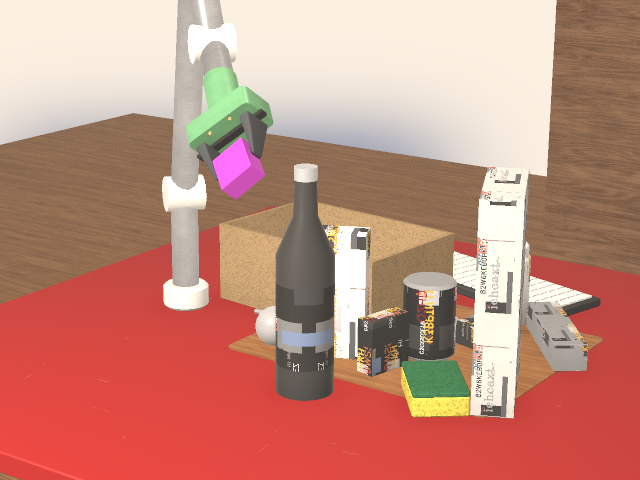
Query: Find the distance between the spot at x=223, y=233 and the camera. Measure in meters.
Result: I'd estimate 2.15 m.
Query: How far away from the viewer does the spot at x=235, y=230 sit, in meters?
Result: Maybe 2.13 m.
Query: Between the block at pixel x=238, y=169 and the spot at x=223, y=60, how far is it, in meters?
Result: Best guess: 0.20 m.
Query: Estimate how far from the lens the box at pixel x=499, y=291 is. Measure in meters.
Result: Roughly 1.70 m.
